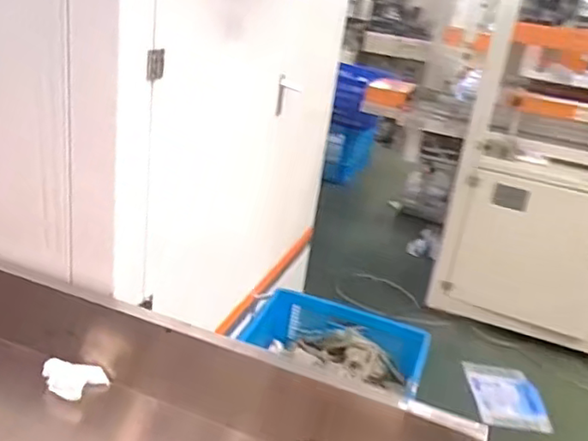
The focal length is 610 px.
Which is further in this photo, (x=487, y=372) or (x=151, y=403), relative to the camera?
(x=487, y=372)

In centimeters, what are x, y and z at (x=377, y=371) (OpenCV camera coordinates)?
(26.9, 48.8, 197.2)

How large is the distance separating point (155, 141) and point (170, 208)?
19.2 centimetres

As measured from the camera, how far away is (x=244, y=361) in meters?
1.23

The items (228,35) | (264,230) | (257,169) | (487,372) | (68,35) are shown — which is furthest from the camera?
(487,372)

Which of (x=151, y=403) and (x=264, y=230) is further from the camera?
(x=264, y=230)

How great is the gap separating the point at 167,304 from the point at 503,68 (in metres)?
1.86

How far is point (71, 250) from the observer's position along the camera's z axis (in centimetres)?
113.3

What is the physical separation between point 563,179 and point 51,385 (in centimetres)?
227.1

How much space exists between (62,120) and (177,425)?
0.62m

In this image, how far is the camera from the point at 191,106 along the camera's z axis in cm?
125.4

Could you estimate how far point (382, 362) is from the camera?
2.04 meters

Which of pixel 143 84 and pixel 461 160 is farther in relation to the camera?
pixel 461 160

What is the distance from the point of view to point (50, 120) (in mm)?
1037

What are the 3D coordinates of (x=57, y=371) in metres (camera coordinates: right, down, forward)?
(-0.415, 0.263, 1.070)

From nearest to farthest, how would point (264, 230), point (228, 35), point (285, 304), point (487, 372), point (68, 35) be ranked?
1. point (68, 35)
2. point (228, 35)
3. point (264, 230)
4. point (285, 304)
5. point (487, 372)

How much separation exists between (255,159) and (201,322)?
46.1cm

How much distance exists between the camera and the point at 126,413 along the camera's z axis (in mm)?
1152

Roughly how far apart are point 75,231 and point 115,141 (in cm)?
19.7

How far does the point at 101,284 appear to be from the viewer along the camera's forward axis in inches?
44.99

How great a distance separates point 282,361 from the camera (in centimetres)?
189.2

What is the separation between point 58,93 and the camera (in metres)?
1.02

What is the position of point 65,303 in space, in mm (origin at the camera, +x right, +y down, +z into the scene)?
(-419, 152, 1121)
